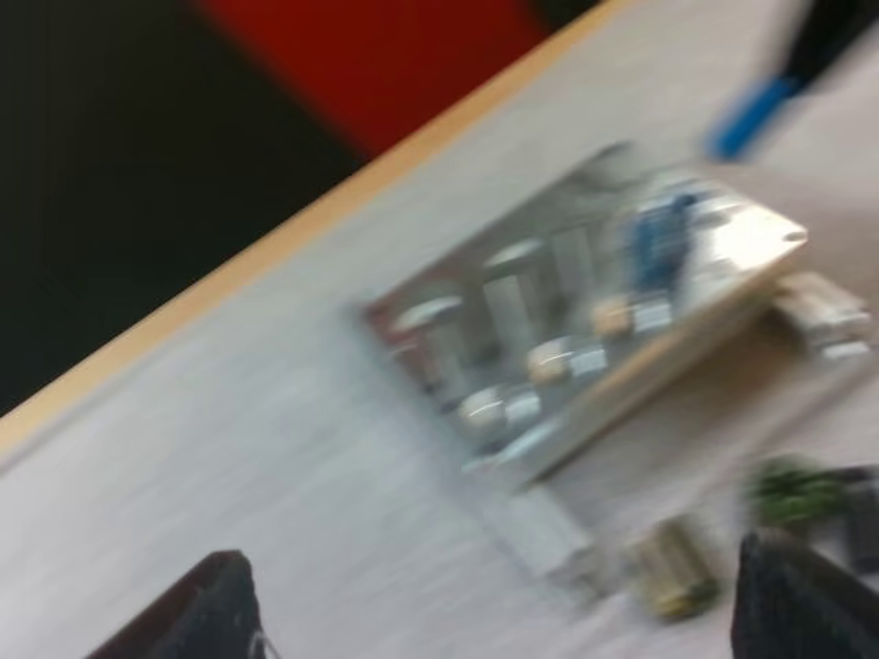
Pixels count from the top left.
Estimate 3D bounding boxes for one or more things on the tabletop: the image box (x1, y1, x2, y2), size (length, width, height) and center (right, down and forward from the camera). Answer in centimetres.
gray metal tray: [364, 161, 808, 492], [24.5, 17.3, 8.4], [8.7, -2.1, 55.7] cm

